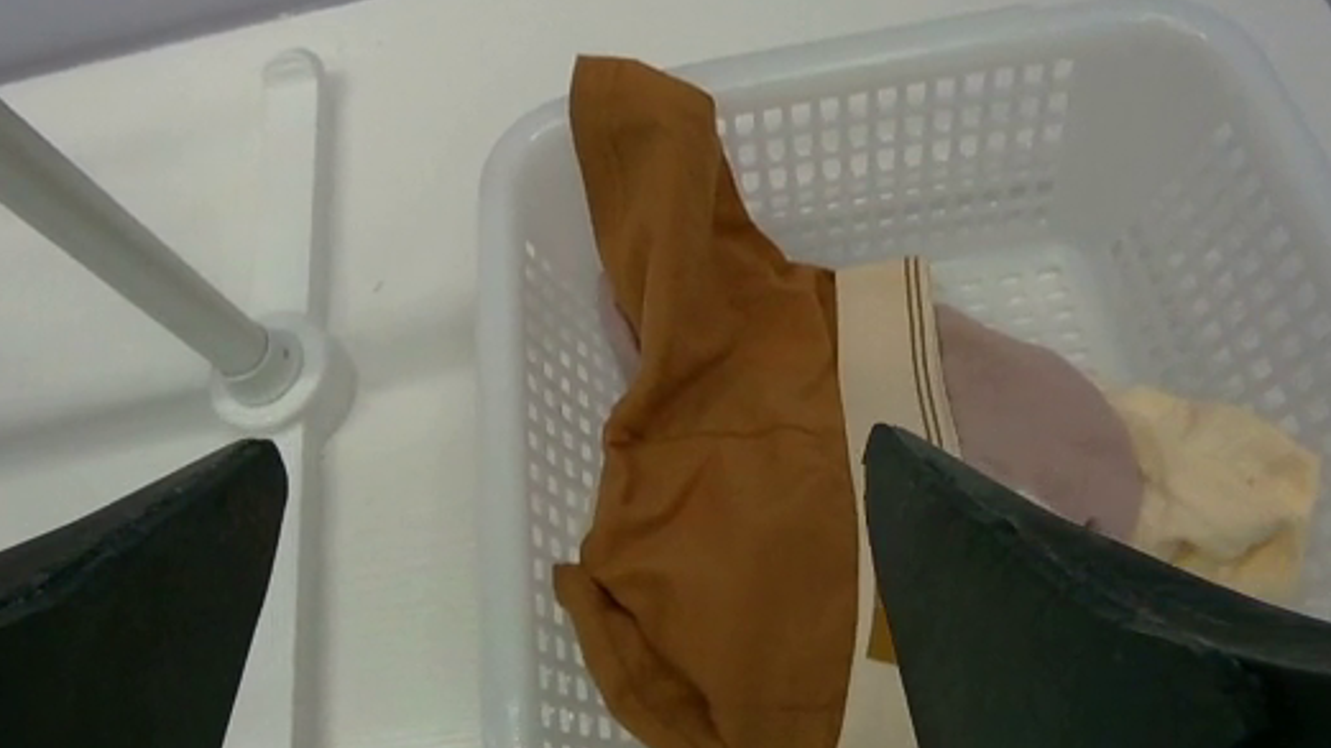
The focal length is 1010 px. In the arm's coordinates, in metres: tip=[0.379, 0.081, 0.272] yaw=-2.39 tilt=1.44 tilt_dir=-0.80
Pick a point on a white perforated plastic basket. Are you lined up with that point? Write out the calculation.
White perforated plastic basket: pixel (1115, 187)
Going straight down, the gripper lands at: (695, 692)
Gap right in the picture ~ 0.166 m
Gap up in the picture ~ 0.182 m
Picture right, in the arm's axes = (cos(yaw), sin(yaw)) = (cos(-2.39), sin(-2.39)) = (-0.731, -0.683)
Picture up, in the arm's axes = (-sin(yaw), cos(yaw)) = (0.683, -0.731)
Move = gap right * picture right + gap up * picture up = 0.166 * (-0.731, -0.683) + 0.182 * (0.683, -0.731) = (0.003, -0.246) m
Goal = tip + move = (0.379, 0.081) + (0.003, -0.246) = (0.382, -0.165) m
Distance to move = sqrt(0.003**2 + (-0.246)**2) = 0.246 m
Lined up (within 0.02 m)? 0.246 >= 0.02, so no
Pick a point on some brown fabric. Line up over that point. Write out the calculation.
Brown fabric: pixel (729, 468)
Going straight down, the gripper lands at: (695, 692)
Gap right in the picture ~ 0.013 m
Gap up in the picture ~ 0.068 m
Picture right, in the arm's axes = (cos(yaw), sin(yaw)) = (cos(-2.39), sin(-2.39)) = (-0.731, -0.683)
Picture up, in the arm's axes = (-sin(yaw), cos(yaw)) = (0.683, -0.731)
Move = gap right * picture right + gap up * picture up = 0.013 * (-0.731, -0.683) + 0.068 * (0.683, -0.731) = (0.037, -0.059) m
Goal = tip + move = (0.379, 0.081) + (0.037, -0.059) = (0.416, 0.022) m
Distance to move = sqrt(0.037**2 + (-0.059)**2) = 0.070 m
Lined up before moving (within 0.02 m)? 0.070 >= 0.02, so no
